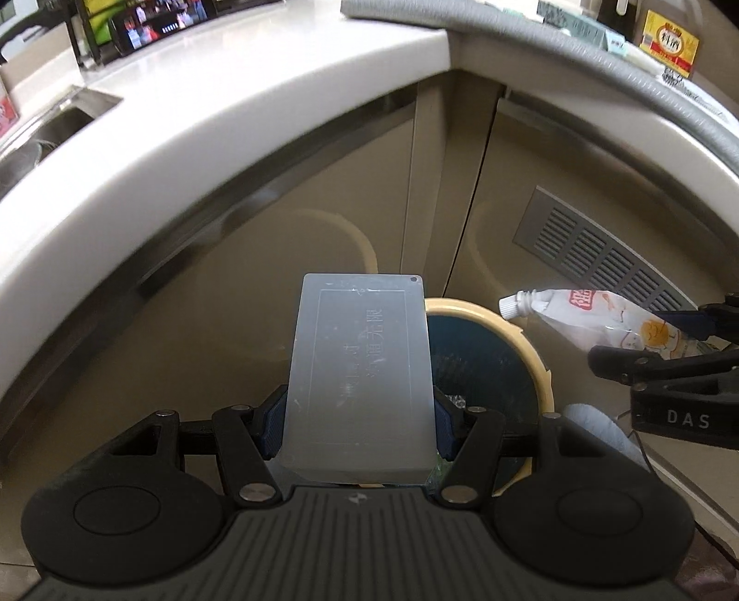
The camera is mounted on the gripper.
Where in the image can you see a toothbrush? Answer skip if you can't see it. skip
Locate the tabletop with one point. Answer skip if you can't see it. 231,107
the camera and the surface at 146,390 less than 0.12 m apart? No
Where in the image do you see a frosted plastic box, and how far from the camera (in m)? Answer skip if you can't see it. 360,370, 0.141 m
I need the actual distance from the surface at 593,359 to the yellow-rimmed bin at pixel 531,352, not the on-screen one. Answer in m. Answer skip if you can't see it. 0.291 m
